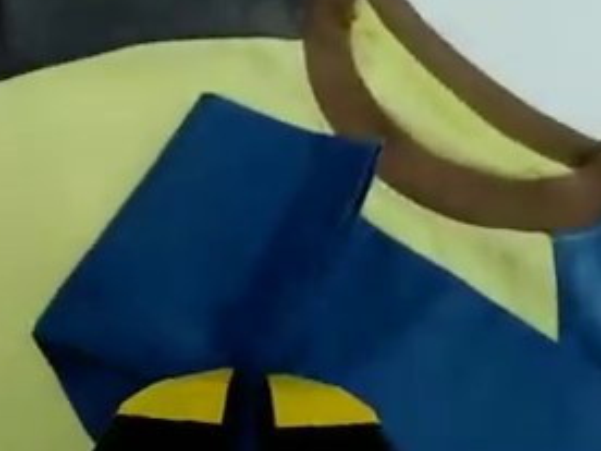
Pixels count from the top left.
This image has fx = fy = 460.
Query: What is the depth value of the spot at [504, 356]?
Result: I'd estimate 12.4 cm.
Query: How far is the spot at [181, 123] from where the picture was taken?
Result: 15.6 cm or so.
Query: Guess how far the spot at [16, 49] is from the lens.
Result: Around 17.7 cm.
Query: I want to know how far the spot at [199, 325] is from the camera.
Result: 13.0 cm or so.
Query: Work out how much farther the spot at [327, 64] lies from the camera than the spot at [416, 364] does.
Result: The spot at [327, 64] is farther by 3.8 cm.
